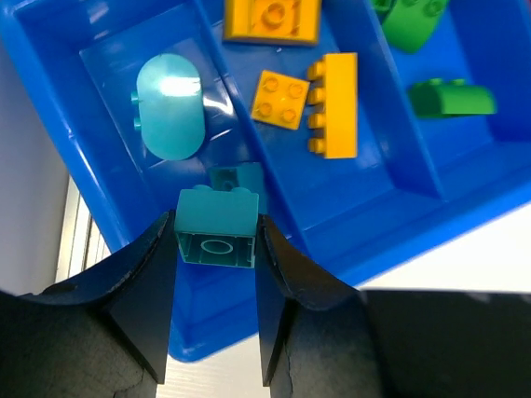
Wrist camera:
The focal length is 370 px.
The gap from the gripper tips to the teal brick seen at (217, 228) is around 1.6 cm.
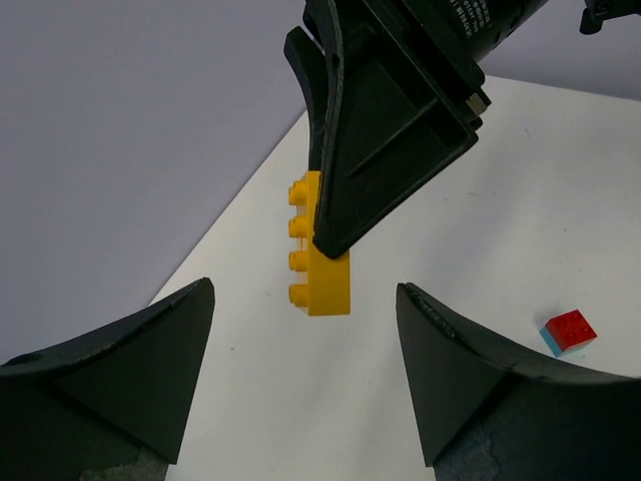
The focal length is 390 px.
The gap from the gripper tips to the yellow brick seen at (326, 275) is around 2.3 cm.
